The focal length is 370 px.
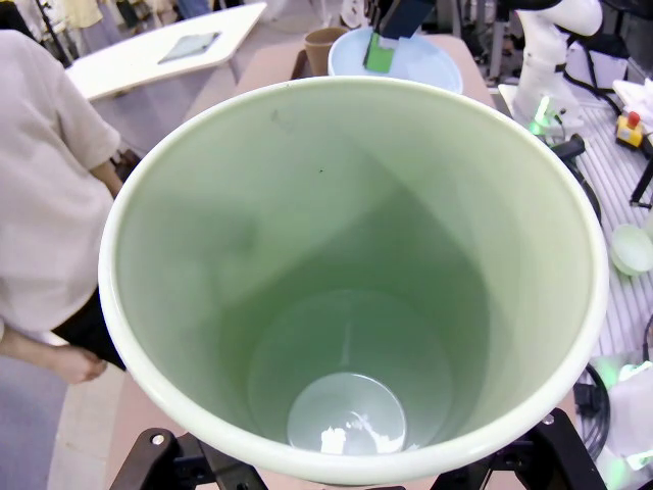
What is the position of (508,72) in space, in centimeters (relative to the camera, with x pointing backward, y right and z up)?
(-221.9, 130.8, 126.7)

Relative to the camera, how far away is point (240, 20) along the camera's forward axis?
48.78 inches

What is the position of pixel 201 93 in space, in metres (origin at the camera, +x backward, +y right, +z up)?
(-2.704, -1.004, 1.267)

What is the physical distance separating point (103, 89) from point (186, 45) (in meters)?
0.352

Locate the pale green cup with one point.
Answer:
(348, 306)

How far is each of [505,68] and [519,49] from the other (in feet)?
1.304

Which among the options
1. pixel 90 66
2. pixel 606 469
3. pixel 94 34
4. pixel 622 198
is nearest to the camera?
pixel 606 469

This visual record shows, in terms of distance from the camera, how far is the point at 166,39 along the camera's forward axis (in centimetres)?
129.0

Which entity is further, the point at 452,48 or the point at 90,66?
the point at 90,66

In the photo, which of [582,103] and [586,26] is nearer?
[586,26]

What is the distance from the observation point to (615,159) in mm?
750

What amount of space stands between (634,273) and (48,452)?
85.65 inches

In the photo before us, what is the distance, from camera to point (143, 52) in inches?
49.26

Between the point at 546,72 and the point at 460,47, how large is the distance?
0.803 feet

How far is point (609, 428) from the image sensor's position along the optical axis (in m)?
0.397

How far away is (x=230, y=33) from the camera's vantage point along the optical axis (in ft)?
3.832

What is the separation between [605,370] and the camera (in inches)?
18.65

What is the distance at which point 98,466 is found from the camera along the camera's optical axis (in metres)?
1.154
